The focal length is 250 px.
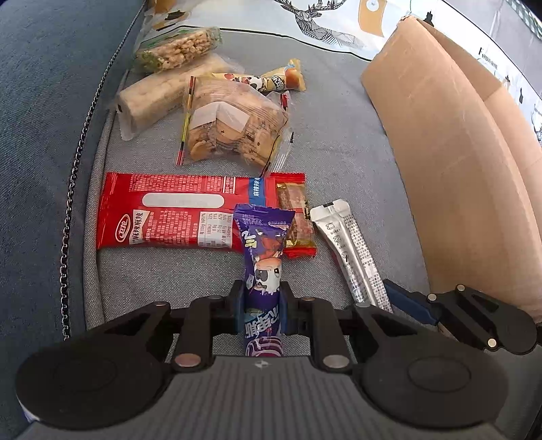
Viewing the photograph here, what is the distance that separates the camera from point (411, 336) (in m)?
0.07

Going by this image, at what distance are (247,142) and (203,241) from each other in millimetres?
80

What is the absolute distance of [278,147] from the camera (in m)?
0.20

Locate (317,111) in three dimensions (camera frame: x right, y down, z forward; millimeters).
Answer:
(58, -125, 248)

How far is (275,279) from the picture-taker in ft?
0.45

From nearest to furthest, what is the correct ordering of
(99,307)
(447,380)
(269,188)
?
(447,380)
(99,307)
(269,188)

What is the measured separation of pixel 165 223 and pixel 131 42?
0.26 m

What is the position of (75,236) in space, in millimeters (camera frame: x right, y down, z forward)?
(-127, 6, 135)

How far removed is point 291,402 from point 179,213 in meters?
0.14

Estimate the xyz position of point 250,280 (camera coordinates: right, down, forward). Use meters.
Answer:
(-0.007, 0.029, 0.137)

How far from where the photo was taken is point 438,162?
194mm

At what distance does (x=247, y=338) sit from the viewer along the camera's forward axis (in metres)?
0.13

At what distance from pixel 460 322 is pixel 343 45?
0.41 meters

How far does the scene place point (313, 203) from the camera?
208mm

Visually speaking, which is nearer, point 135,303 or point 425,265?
point 135,303

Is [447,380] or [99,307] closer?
[447,380]

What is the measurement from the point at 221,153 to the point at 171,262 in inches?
3.62

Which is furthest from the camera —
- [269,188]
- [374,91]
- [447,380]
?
[374,91]

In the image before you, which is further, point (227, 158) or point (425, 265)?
point (425, 265)

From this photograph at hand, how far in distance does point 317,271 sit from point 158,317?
134mm

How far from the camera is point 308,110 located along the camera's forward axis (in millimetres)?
245

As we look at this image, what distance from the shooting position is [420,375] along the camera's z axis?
4.8cm

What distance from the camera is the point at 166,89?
0.19 meters
